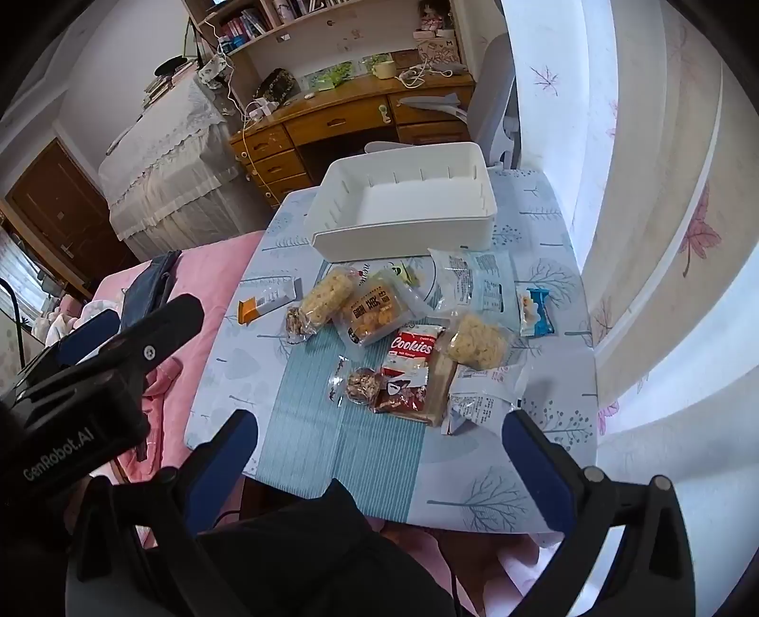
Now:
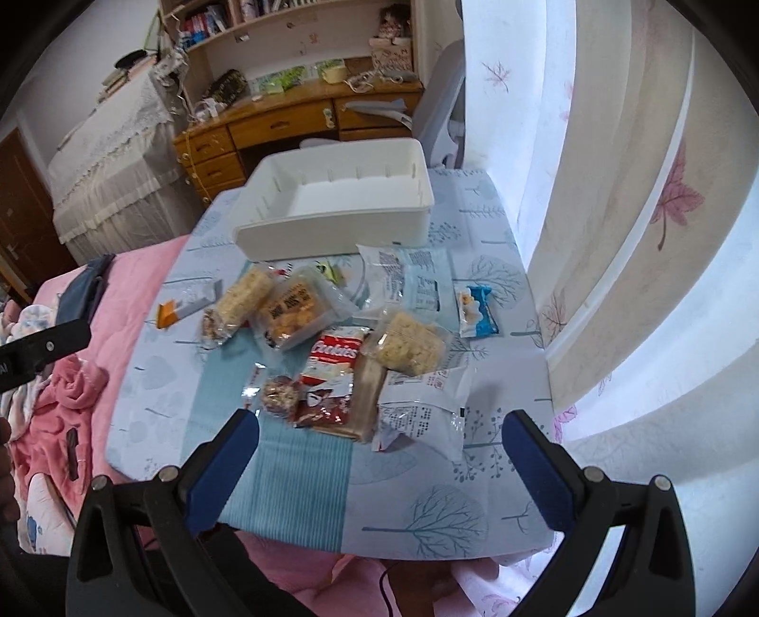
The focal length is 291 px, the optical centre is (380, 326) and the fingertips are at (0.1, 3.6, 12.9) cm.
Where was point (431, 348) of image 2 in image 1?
[495, 346]
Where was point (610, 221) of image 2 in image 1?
[648, 243]
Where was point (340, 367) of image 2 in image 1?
[417, 361]
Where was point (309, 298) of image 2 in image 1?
[388, 300]
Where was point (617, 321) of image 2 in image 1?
[651, 332]
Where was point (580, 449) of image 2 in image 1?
[615, 442]
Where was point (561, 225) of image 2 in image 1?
[609, 237]
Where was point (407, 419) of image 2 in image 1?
[473, 408]
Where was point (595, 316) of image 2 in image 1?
[634, 325]
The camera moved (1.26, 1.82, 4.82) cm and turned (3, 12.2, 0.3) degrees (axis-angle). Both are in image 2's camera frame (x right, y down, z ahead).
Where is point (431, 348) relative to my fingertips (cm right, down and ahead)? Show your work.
Same point in image 1: (495, 346)
Lens distortion: too large to triangulate
Depth by eye ≈ 30.3 cm
Right of the camera = (x - centre x) * depth / focal length = (431 - 380) * 30.3 / 291 = 5.3 cm
Down from the camera = (y - centre y) * depth / focal length = (348 - 326) * 30.3 / 291 = 2.3 cm
Offset = (right, down, depth) - fingertips = (5.3, 2.3, 30.3) - (0.1, 3.6, 12.9) = (5.2, -1.3, 17.4) cm
If I closed now, would that point be between the fingertips? no
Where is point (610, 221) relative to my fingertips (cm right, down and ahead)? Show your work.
Same point in image 1: (648, 243)
Lens distortion: too large to triangulate
Depth by eye ≈ 16.5 cm
Right of the camera ≈ 18.2 cm
Down from the camera ≈ -8.3 cm
Offset = (right, down, depth) - fingertips = (18.2, -8.3, 16.5) - (0.1, 3.6, 12.9) = (18.1, -11.9, 3.6) cm
If I closed now, would that point be between the fingertips? no
